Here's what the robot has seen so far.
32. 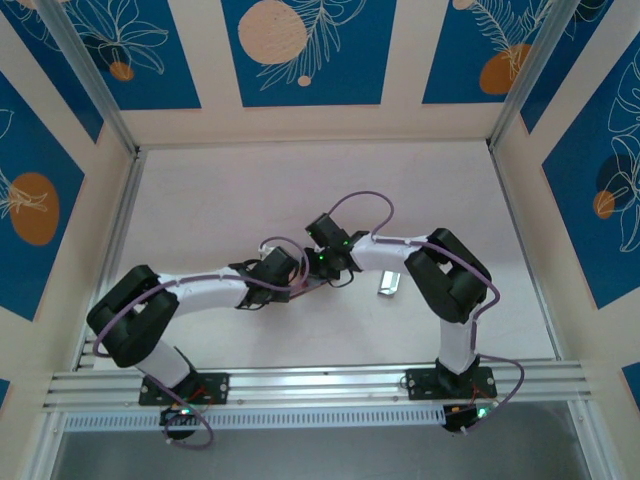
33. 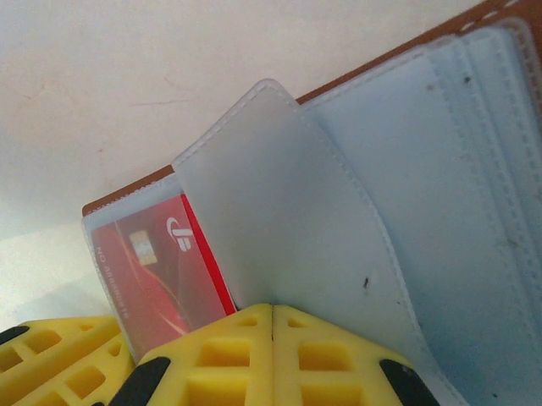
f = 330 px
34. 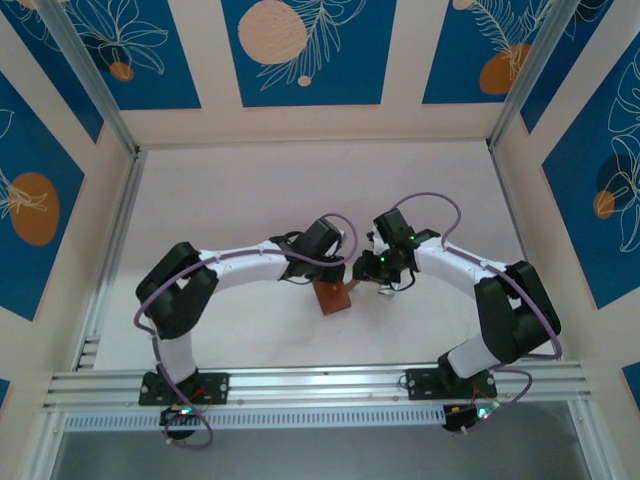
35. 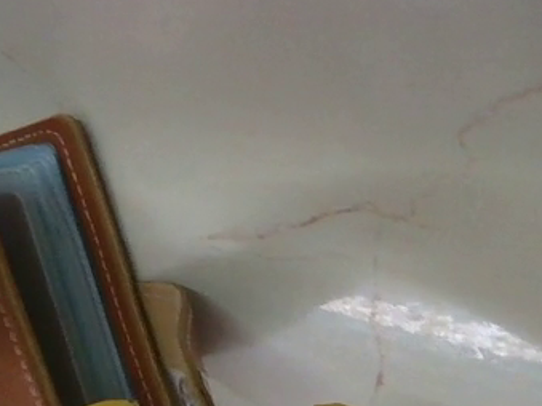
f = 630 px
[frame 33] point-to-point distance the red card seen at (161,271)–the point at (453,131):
3.6 inches
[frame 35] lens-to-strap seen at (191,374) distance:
5.5 inches
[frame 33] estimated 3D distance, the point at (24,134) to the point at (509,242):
7.5 inches
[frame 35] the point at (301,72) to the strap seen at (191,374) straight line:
2.8 inches
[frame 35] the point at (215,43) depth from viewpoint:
4.6 inches
